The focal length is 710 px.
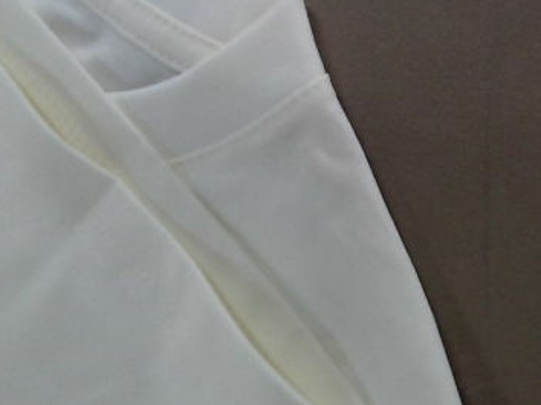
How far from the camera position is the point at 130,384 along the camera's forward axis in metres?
0.19

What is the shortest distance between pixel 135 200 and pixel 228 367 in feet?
0.16

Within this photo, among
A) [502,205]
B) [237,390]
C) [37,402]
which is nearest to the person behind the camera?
[502,205]

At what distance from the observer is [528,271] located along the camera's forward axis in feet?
0.51

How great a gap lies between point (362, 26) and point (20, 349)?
0.12 metres

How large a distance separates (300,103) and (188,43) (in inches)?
1.34

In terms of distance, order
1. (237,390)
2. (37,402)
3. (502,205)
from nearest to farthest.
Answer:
(502,205), (237,390), (37,402)

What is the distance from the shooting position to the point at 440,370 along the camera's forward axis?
0.16 meters

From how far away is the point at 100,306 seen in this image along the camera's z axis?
192mm

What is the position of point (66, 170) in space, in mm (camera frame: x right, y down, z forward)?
(-53, -9, 195)

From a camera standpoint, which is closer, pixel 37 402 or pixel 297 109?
pixel 297 109

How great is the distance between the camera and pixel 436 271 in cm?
16.3

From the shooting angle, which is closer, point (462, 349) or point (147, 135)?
point (462, 349)

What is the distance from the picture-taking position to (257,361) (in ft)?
0.58

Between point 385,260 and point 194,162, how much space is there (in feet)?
0.18

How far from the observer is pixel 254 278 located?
6.96 inches

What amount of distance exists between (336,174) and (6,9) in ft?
0.34

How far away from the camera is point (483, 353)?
0.16 meters

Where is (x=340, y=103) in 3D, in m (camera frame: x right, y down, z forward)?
(0.017, -0.024, 0.170)

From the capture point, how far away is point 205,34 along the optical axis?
180mm

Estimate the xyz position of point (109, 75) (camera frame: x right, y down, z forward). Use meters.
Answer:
(-0.042, -0.033, 0.190)

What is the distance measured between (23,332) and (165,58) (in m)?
0.08
